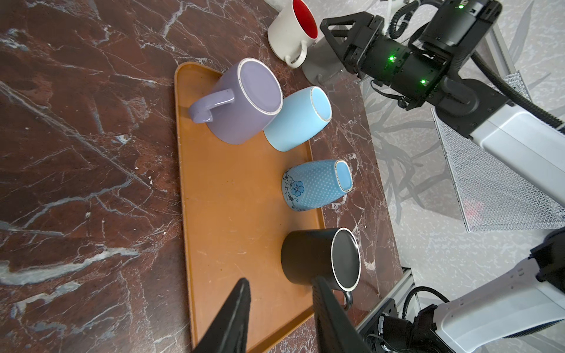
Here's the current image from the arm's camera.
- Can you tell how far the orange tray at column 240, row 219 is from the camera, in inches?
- 11.4in.
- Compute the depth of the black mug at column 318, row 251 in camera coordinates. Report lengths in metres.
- 0.279m.
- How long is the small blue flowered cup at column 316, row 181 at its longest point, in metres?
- 0.119m.
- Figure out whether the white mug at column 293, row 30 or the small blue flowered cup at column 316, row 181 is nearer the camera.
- The small blue flowered cup.
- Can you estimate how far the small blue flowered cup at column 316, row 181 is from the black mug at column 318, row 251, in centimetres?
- 9.8cm.
